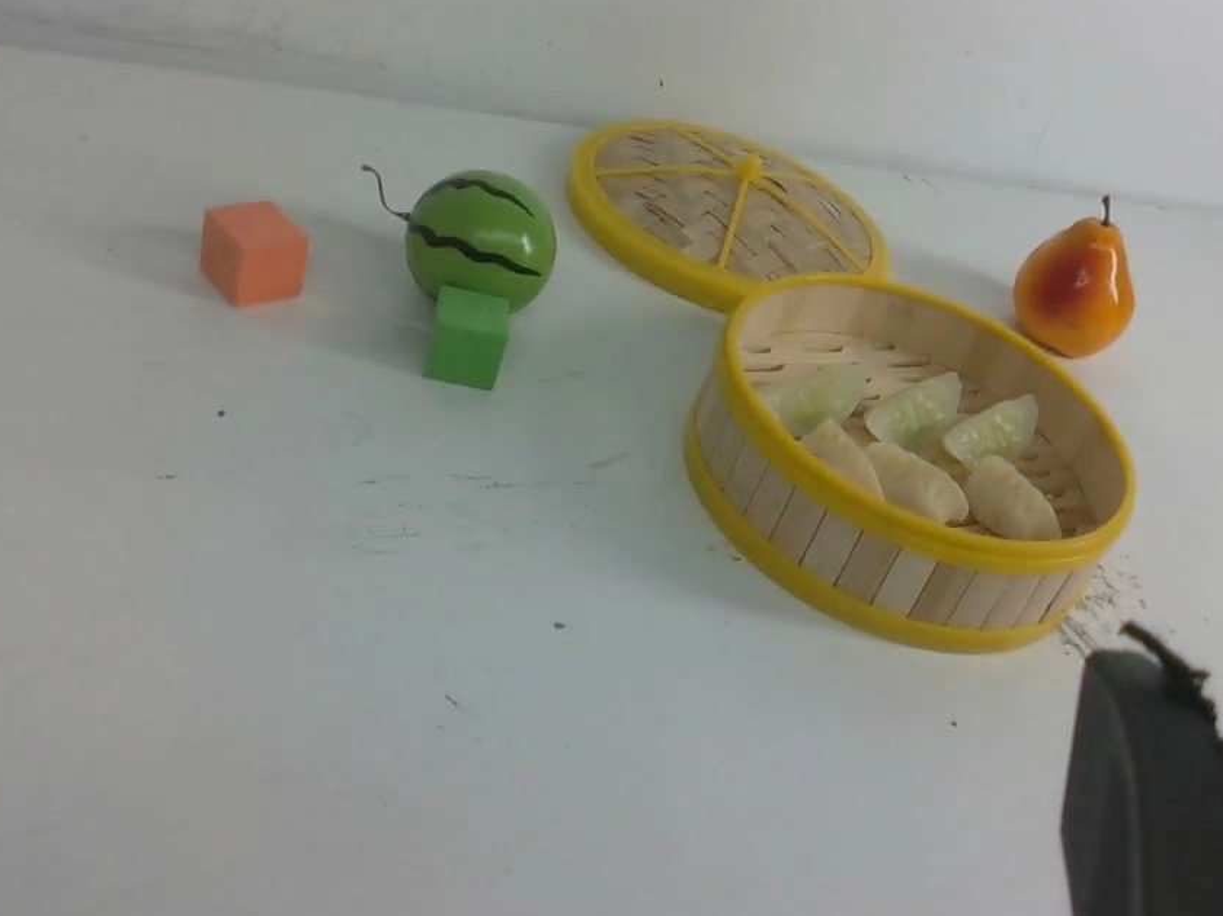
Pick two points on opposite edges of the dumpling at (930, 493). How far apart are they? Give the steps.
True size: about 5.1 cm
Edge pixels: (870, 463), (968, 512)
Size in the image = sqrt((968 - 870)^2 + (512 - 463)^2) = 110 px
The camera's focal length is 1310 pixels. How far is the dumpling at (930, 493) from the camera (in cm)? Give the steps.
Depth = focal length * true size / size in the image = 1310 * 5.1 / 110 = 60.7 cm
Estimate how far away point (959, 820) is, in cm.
53.4
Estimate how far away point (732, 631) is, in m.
0.581
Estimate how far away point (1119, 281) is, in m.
0.859
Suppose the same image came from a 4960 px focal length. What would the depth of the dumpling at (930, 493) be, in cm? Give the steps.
Depth = focal length * true size / size in the image = 4960 * 5.1 / 110 = 230.0 cm
